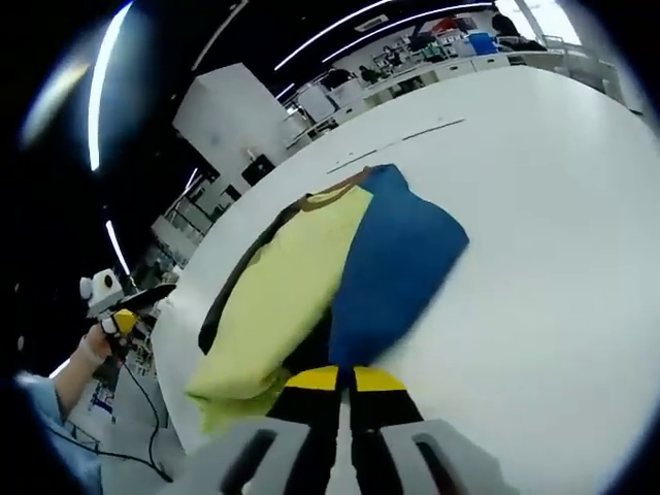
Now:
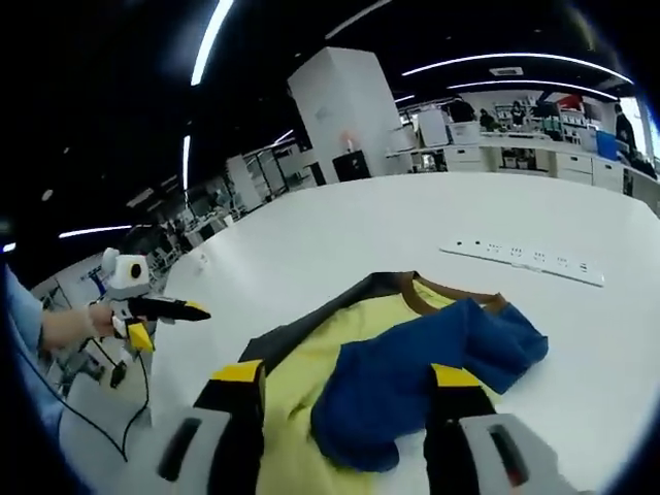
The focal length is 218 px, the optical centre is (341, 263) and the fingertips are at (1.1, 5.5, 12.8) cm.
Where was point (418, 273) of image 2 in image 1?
[310, 193]
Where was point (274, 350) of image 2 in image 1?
[226, 290]
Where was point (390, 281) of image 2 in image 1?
[292, 208]
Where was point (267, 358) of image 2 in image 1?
[219, 300]
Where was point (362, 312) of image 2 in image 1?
[279, 237]
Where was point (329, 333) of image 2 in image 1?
[261, 259]
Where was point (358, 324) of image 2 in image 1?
[277, 243]
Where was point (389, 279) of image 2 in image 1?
[291, 208]
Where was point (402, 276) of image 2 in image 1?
[299, 200]
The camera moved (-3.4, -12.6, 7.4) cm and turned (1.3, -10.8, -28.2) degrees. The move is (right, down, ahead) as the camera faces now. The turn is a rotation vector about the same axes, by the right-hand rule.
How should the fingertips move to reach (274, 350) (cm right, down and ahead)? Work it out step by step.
In image 1: (226, 290)
Lens distortion: too large to triangulate
Depth by eye ≈ 23.4 cm
Right of the camera ≈ -7.8 cm
Down from the camera ≈ 10.2 cm
Offset = (right, down, depth) - fingertips = (-7.8, 10.2, 23.4) - (1.1, 5.5, 12.8) = (-8.9, 4.7, 10.6) cm
Between the fingers? no
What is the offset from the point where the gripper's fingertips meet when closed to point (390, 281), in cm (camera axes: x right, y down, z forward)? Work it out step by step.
In image 1: (292, 208)
Lens distortion: small
Without the rotation = (292, 208) rotated by (-1.3, 10.8, 28.2) degrees = (362, 207)
Shift in y = 207 - 281 = -74 px
Pixels from centre = 207 - 263 = -56 px
Depth = (focal length * move down - pixels from centre * move ahead) / shift = (218 * (-12.6) - (-56) * 7.4) / (-74) = (-2746.8 - (-414.4)) / (-74) = -2332.4 / (-74) = 31.5 cm
Right of the camera = (x - centre x) * depth / focal length = (390 - 341) * 31.5 / 218 = 7.1 cm
Down from the camera = (y - centre y) * depth / focal length = (281 - 263) * 31.5 / 218 = 2.6 cm
Offset = (right, down, depth) - fingertips = (7.1, 2.6, 31.5) - (1.1, 5.5, 12.8) = (6.0, -2.9, 18.7) cm
Between the fingers? no
